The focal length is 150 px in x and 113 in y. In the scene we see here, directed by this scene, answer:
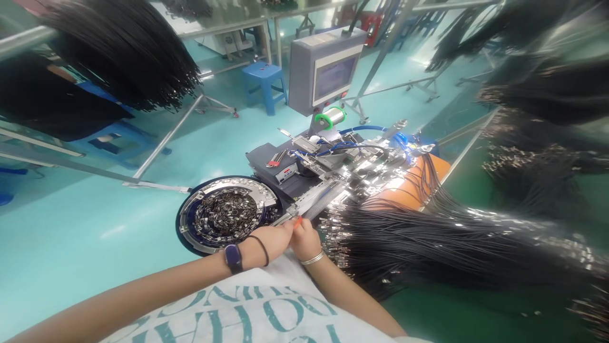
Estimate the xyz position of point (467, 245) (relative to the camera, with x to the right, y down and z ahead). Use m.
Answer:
(0.442, 0.260, 0.390)

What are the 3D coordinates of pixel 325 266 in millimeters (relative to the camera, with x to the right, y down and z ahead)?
(57, 271, 320)

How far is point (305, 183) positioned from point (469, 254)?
0.536m

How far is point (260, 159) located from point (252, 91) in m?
1.448

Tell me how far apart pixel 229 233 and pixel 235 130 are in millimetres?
1823

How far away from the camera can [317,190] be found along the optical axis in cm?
51.4

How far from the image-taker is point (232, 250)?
0.801ft

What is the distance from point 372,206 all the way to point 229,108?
71.22 inches

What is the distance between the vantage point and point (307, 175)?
68.1 cm

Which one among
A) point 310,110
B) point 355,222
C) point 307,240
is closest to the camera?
point 307,240

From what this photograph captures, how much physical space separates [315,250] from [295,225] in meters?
0.084

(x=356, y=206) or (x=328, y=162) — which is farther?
(x=328, y=162)

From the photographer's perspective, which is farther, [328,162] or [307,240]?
[328,162]

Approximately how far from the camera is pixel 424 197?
1.741 ft

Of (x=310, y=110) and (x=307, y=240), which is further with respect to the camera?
(x=310, y=110)

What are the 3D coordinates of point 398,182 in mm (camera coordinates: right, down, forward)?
(367, 56, 548)

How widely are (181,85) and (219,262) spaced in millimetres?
1383

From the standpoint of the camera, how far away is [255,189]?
473 mm

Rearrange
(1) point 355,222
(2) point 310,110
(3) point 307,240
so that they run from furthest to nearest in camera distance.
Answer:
(2) point 310,110, (1) point 355,222, (3) point 307,240

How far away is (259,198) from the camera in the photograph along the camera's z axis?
456 mm

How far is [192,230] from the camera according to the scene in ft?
1.360

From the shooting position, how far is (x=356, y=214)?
47.6 cm

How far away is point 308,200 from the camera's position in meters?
0.493
